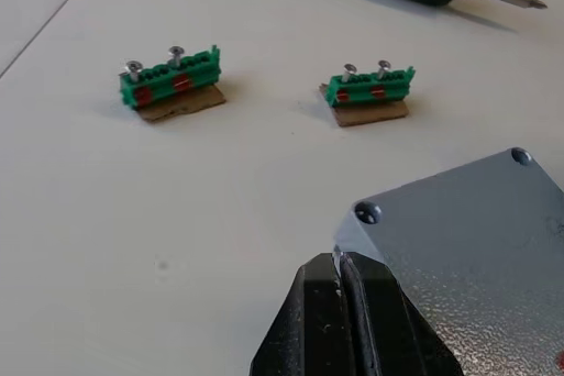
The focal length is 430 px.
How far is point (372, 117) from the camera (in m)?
0.226
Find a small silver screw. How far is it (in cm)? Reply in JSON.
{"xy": [351, 69], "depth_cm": 20.6}
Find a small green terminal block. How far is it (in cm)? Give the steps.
Location: (143, 86)
Opposite edges: (121, 88), (219, 57)
Size in the image = sqrt((219 - 121)^2 + (88 - 57)^2) = 103 px
True size: about 4.8 cm
Distance = focal length * true size / size in the image = 430 * 4.8 / 103 = 20.0 cm
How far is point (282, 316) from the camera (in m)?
0.074
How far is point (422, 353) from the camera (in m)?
0.065
